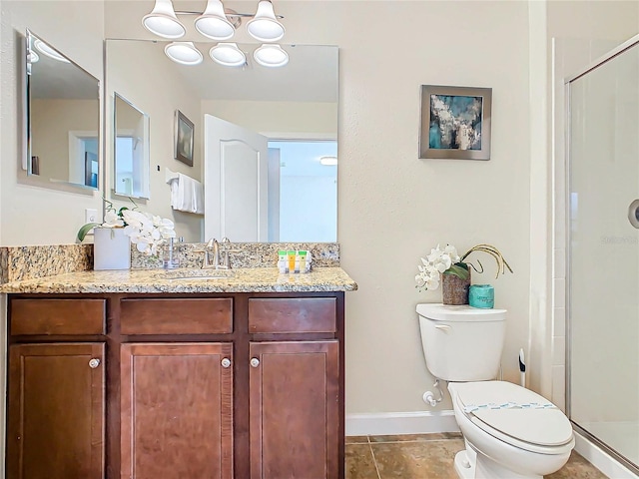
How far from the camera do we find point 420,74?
1885 mm

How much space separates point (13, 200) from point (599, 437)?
2625 mm

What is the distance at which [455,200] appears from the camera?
191 cm

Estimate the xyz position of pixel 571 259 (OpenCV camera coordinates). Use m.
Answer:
(1.25, 0.10, 1.80)

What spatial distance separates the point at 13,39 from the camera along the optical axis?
1298 millimetres

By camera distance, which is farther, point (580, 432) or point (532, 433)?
point (580, 432)

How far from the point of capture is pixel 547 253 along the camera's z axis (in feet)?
5.96

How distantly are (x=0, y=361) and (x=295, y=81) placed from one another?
5.56ft

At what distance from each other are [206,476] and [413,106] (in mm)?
1878

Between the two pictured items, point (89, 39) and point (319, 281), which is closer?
point (319, 281)

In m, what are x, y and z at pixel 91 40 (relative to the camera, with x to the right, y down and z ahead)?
(-1.08, -0.94, 1.72)

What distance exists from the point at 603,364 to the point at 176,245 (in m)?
2.18

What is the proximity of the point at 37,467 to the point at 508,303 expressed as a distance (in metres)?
2.15

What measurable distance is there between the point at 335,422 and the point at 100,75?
192cm

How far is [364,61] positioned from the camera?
73.7 inches

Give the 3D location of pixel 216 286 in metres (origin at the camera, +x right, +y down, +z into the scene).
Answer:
(-0.36, 0.17, 1.27)

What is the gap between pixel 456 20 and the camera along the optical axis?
1.90m

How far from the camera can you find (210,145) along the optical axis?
1.87 m

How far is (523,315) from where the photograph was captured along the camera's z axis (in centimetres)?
194

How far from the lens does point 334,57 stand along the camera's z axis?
6.08 feet

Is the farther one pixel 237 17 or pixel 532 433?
pixel 237 17
